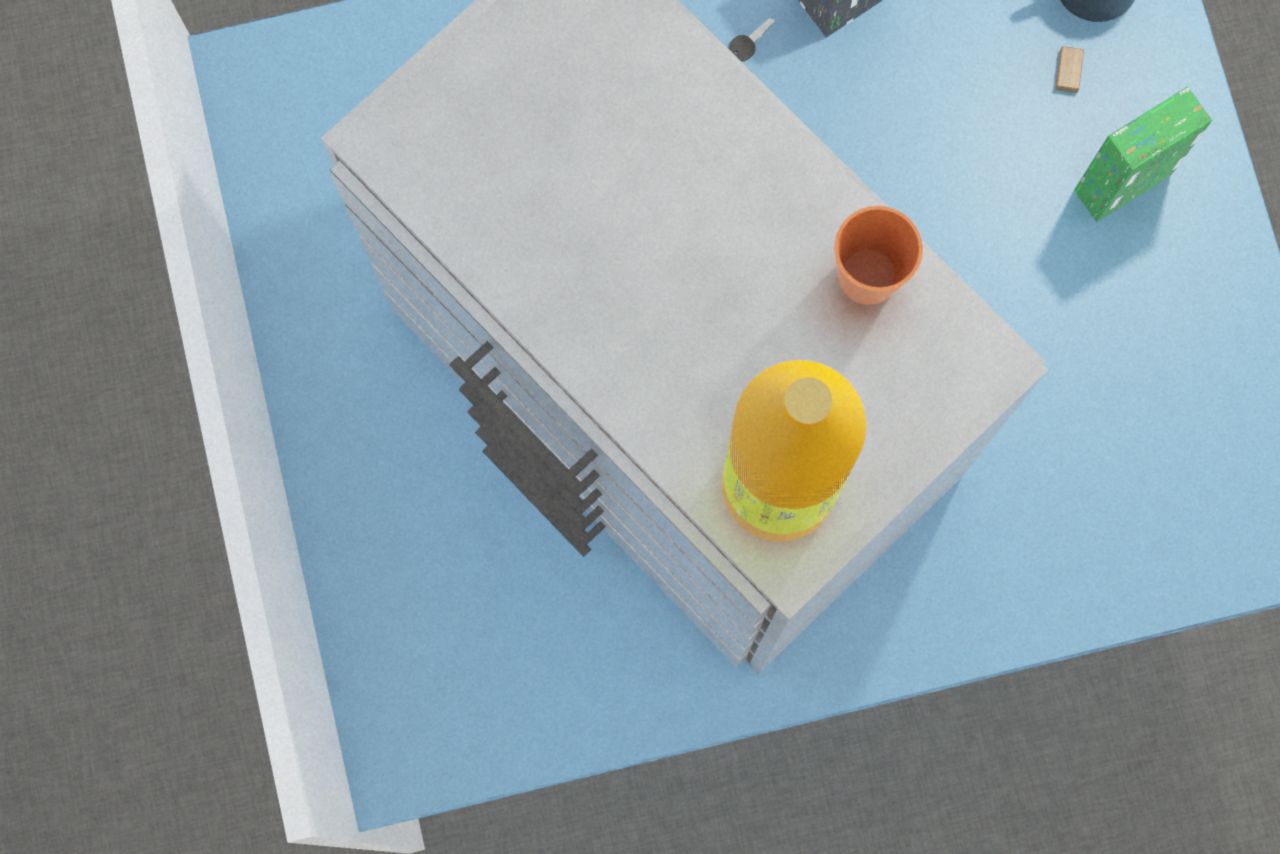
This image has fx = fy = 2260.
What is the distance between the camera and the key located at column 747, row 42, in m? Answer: 2.29 m
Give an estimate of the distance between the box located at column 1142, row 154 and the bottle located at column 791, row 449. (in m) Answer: 0.78 m
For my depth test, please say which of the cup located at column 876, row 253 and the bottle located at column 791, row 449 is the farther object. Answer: The cup
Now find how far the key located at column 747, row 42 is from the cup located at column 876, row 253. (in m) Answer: 0.60 m
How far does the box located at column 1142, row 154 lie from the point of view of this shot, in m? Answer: 2.09 m
